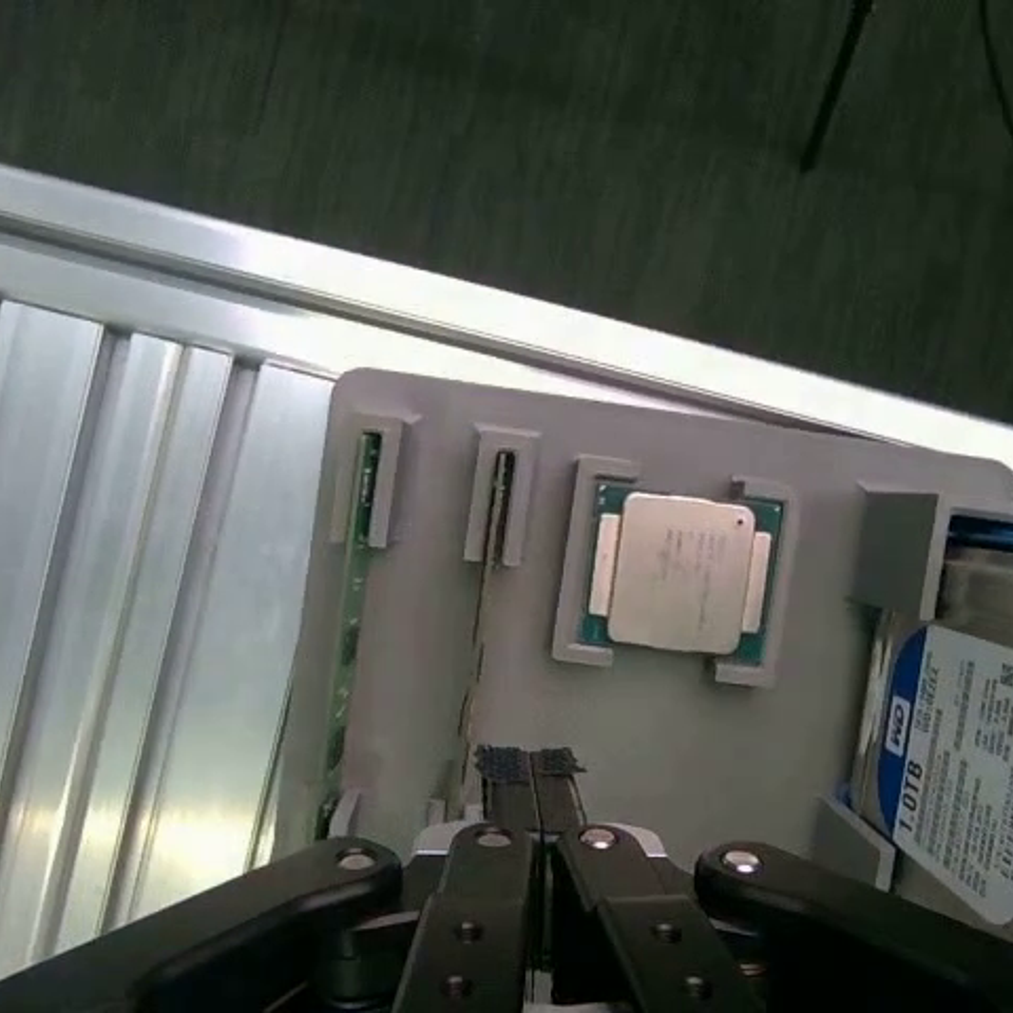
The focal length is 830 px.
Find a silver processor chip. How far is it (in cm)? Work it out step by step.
Position in the image: (680, 575)
Opposite edges: (671, 648), (690, 499)
Apparent span = √((690 − 671)² + (648 − 499)²) = 150 px
Real span ≈ 4.2 cm
Distance from the camera = focal length × real span ÷ apparent span = 830 × 4.2 ÷ 150 = 23.2 cm
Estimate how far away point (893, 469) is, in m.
0.250
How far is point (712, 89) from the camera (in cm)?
109.5
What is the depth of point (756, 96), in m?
1.098
